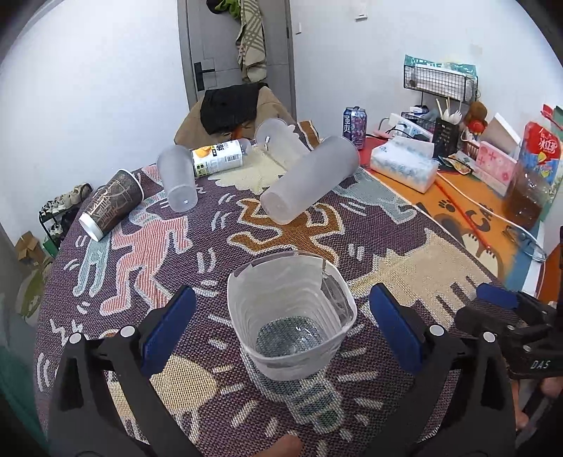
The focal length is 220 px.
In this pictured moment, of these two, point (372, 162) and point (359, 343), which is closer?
point (359, 343)

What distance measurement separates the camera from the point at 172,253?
0.277 meters

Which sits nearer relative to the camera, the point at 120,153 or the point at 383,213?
the point at 383,213

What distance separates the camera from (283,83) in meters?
1.545

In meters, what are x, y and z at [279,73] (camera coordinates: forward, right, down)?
(1.480, -0.014, -1.263)

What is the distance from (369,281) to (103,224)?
1.427ft

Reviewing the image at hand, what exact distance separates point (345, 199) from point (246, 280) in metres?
0.269

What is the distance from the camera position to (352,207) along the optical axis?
0.337 m

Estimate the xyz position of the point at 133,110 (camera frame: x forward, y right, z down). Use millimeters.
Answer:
(1181, -1121, -867)

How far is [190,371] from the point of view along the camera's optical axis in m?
0.155

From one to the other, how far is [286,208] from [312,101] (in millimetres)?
1530

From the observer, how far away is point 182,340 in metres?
0.179

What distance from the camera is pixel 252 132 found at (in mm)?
905

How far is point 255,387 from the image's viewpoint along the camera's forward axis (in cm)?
14.8

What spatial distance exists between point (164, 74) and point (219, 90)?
76.8 centimetres

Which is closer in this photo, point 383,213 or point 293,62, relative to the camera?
point 383,213

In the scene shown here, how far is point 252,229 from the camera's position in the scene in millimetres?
309
